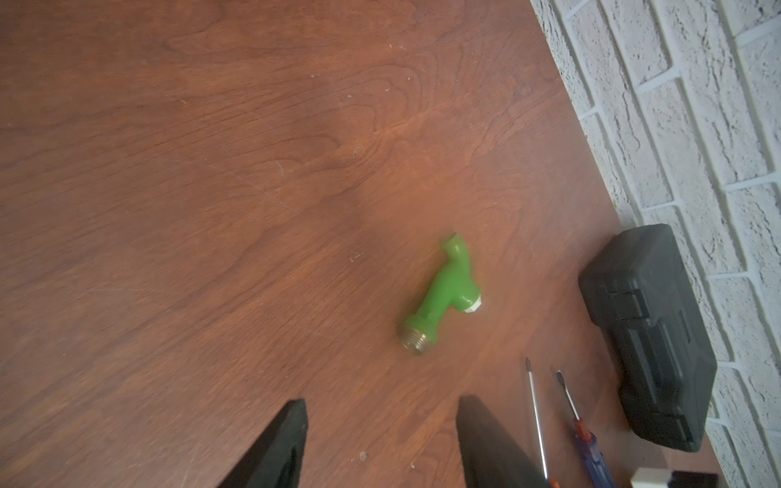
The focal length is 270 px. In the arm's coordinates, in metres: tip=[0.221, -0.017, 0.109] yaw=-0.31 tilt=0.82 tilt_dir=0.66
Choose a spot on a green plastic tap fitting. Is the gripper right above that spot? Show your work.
Green plastic tap fitting: pixel (454, 290)
Where the gripper would land: (305, 356)
Gap right in the image ≈ 0.115 m
Gap up in the image ≈ 0.042 m
Image right, in the arm's axes = (cos(yaw), sin(yaw)) = (cos(-0.31), sin(-0.31)) = (0.952, -0.305)
Image up, in the arm's axes = (-sin(yaw), cos(yaw)) = (0.305, 0.952)
Move = gap right × image right + gap up × image up = 0.115 × (0.952, -0.305) + 0.042 × (0.305, 0.952) = (0.122, 0.005) m
Goal = tip + move = (0.221, -0.017) + (0.122, 0.005) = (0.343, -0.012) m
Length of the move = √(0.122² + 0.005²) = 0.122 m
Lined up (within 0.02 m)? 0.122 ≥ 0.02, so no
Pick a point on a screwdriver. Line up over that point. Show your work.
Screwdriver: pixel (592, 460)
Where the gripper would land: (305, 356)
Gap right in the image ≈ 0.325 m
Gap up in the image ≈ -0.131 m
Image right, in the arm's axes = (cos(yaw), sin(yaw)) = (cos(-0.31), sin(-0.31)) = (0.952, -0.305)
Image up, in the arm's axes = (-sin(yaw), cos(yaw)) = (0.305, 0.952)
Move = gap right × image right + gap up × image up = 0.325 × (0.952, -0.305) + (-0.131) × (0.305, 0.952) = (0.269, -0.224) m
Goal = tip + move = (0.221, -0.017) + (0.269, -0.224) = (0.490, -0.241) m
Length of the move = √(0.269² + (-0.224)²) = 0.350 m
Already lined up (within 0.02 m)? 0.350 ≥ 0.02, so no
